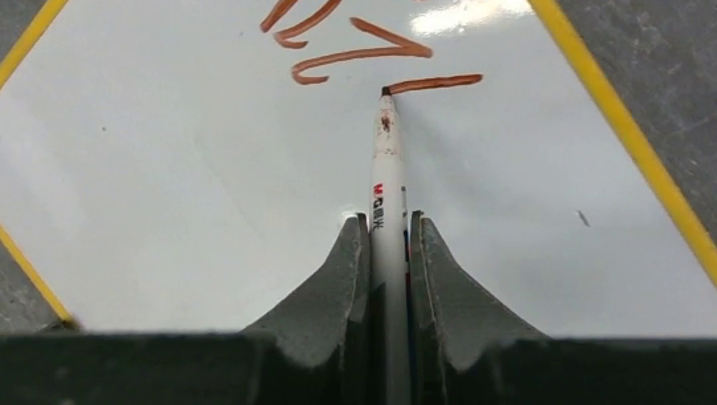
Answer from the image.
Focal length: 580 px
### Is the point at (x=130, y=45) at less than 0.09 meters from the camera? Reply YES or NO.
NO

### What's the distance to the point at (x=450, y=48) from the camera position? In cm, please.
Close to 17.1 centimeters.

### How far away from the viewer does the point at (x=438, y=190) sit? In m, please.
Roughly 0.191 meters.

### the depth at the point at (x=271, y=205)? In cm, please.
About 22.4 centimeters.

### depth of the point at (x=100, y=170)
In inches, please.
Maybe 10.0 inches.

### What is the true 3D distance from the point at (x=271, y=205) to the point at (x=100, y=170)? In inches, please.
It comes to 3.3 inches.

